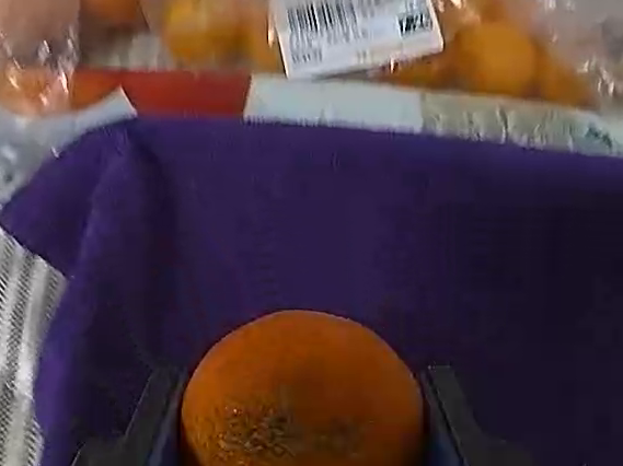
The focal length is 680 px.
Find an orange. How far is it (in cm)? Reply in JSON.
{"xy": [303, 427], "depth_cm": 9.2}
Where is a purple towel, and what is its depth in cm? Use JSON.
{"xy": [533, 284], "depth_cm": 20.0}
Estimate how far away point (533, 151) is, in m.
0.196
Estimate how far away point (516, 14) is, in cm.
23.7
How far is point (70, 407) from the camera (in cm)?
13.3
